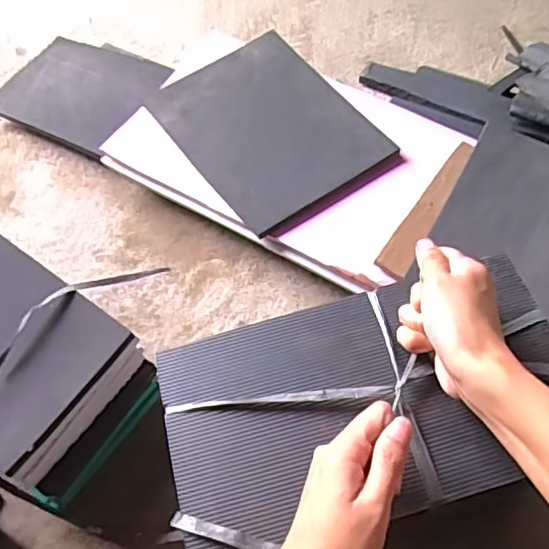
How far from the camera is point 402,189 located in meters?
0.707

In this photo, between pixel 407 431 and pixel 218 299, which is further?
pixel 218 299

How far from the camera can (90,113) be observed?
84.7cm

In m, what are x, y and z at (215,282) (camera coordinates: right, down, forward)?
(-0.076, 0.010, 0.732)

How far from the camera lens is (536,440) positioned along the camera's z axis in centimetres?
30.1

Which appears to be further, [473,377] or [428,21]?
[428,21]

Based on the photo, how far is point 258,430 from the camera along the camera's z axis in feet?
1.297

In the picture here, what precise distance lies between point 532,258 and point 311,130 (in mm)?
316

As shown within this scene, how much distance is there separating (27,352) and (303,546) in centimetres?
33.0

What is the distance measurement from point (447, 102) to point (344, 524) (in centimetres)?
68.2

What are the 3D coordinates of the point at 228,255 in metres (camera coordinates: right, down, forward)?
(-0.060, -0.025, 0.745)

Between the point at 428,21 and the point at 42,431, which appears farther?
the point at 428,21

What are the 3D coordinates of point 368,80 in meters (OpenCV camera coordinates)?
(0.143, -0.295, 0.867)

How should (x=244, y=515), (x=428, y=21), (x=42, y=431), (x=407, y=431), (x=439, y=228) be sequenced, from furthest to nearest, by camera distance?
(x=428, y=21) > (x=439, y=228) > (x=42, y=431) > (x=244, y=515) > (x=407, y=431)

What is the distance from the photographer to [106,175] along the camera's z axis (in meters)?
0.825

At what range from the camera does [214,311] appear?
711 mm

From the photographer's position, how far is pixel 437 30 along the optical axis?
0.941 metres

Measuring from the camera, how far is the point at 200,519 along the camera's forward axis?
364mm

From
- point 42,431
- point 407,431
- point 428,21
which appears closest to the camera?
point 407,431

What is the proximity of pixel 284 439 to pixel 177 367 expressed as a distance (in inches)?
3.74

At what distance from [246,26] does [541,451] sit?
2.829 feet

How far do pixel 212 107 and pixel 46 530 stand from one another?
1.814ft

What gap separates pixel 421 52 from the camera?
909 millimetres
